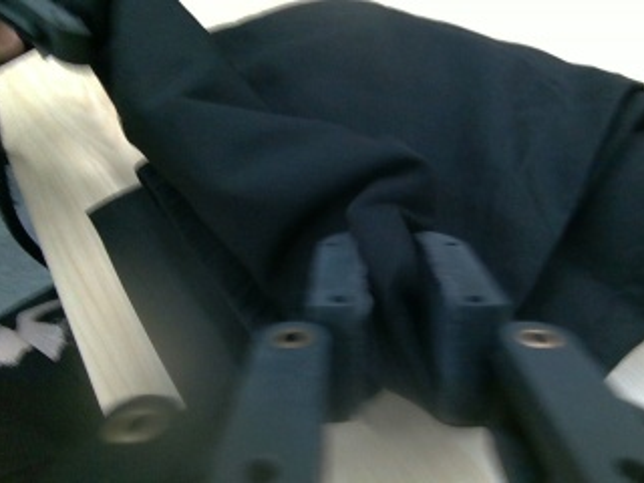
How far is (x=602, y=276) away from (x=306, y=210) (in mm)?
112

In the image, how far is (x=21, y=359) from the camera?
1.017 ft

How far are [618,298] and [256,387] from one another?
0.484 feet

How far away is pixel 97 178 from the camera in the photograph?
0.319 meters

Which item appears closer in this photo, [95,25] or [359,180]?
[359,180]

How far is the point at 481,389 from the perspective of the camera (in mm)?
75

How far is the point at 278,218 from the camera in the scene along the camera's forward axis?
14.4cm

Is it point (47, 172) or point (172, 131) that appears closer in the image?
point (172, 131)

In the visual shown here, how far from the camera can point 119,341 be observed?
22.9 cm

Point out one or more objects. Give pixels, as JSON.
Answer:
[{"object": "black cloth", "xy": [488, 141]}]

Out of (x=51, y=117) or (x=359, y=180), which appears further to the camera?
(x=51, y=117)

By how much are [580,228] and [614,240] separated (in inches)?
0.48

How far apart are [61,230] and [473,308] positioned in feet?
0.964

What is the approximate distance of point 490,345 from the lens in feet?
0.239

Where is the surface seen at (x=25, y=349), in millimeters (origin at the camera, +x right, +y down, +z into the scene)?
(-206, 75, 316)

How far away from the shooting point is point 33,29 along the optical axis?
7.45 inches

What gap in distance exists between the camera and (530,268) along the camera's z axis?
0.144m

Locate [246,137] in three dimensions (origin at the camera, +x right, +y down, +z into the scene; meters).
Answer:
(-0.027, -0.037, 0.159)
